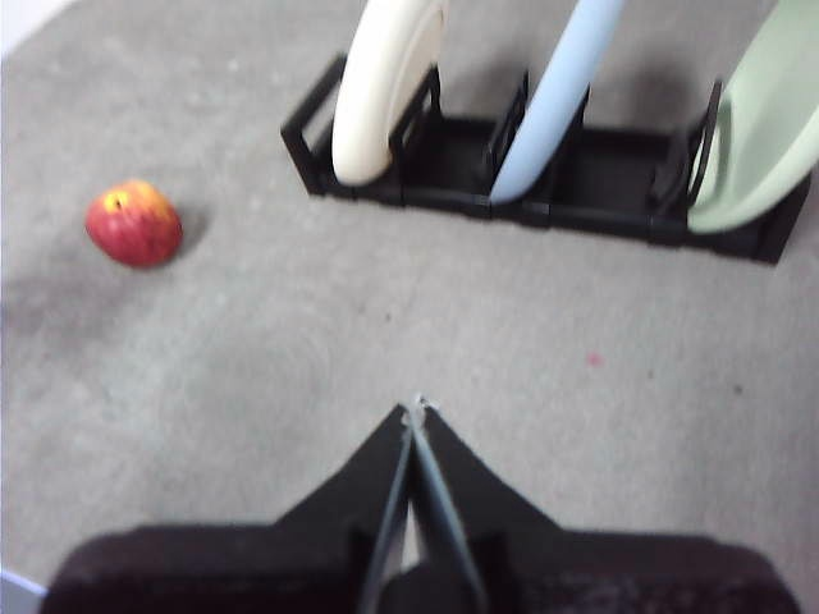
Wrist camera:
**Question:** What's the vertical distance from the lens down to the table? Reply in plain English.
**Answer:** The camera is at 368 millimeters.

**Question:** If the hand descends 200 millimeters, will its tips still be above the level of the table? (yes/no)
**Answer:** yes

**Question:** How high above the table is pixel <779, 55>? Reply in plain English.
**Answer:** It's 92 millimeters up.

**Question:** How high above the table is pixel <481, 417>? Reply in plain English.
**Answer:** It's 0 millimeters up.

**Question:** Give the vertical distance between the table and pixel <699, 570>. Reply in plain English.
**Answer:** It's 316 millimeters up.

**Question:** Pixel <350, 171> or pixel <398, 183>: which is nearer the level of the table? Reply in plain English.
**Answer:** It's pixel <398, 183>.

